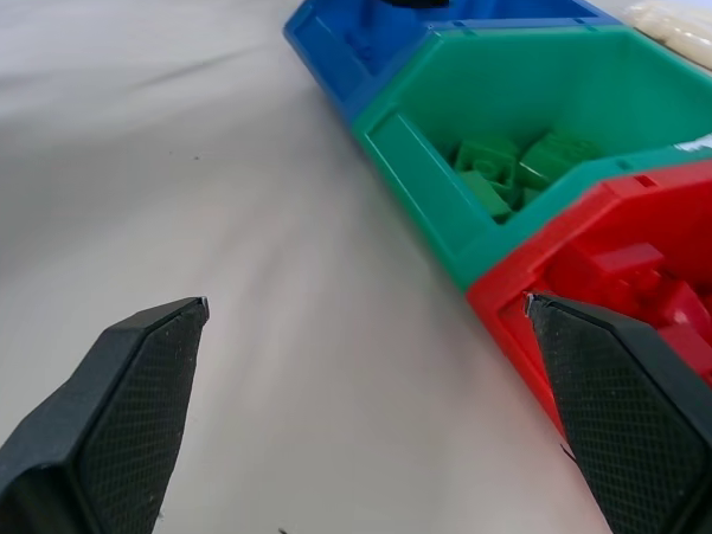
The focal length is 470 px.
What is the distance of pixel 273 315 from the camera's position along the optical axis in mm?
202

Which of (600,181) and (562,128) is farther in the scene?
(562,128)

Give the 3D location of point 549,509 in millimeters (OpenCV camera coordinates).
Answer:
(65, 82, 157)

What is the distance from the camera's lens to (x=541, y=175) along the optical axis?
0.274m

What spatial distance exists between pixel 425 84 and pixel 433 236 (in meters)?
0.090

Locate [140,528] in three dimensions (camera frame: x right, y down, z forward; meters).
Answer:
(-0.032, 0.039, 0.067)

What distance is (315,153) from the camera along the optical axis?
0.282 meters

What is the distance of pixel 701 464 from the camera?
0.183 feet

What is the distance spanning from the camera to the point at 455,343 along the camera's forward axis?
19.8cm

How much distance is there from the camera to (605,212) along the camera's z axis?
0.165 meters

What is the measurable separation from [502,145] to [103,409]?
0.900 feet

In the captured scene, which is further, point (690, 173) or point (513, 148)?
point (513, 148)

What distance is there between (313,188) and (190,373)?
18.1 centimetres

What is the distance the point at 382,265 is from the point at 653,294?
112 millimetres

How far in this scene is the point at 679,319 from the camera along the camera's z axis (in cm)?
17.3

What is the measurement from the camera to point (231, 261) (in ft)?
0.724

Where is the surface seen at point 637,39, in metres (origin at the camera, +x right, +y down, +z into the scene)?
(0.167, -0.135, 0.278)

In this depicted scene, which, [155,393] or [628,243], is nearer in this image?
[155,393]

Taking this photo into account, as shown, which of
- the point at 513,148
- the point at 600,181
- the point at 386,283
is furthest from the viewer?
the point at 513,148

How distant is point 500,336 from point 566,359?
0.312 feet

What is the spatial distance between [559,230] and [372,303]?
83 mm

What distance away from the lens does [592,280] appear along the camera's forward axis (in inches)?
6.48

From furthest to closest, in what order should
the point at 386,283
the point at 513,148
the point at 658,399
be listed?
the point at 513,148
the point at 386,283
the point at 658,399
